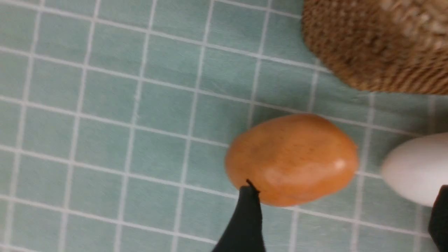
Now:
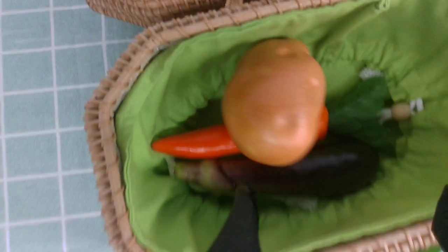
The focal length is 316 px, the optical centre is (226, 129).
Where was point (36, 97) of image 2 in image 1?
out of view
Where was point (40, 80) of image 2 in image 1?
out of view
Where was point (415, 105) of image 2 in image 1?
out of view
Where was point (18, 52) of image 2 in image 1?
out of view
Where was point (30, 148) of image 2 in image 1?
out of view
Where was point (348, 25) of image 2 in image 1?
out of view
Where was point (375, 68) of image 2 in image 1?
out of view
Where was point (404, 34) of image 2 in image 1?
out of view
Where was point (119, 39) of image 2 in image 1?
out of view
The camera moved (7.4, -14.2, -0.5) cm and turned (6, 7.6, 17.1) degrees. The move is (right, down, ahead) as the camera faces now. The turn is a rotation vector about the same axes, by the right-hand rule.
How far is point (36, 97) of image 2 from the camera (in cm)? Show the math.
Match in image 1: out of view, so can't triangulate
Depth ≈ 29.5 cm
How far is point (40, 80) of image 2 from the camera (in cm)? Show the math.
Match in image 1: out of view, so can't triangulate
Depth ≈ 29.7 cm
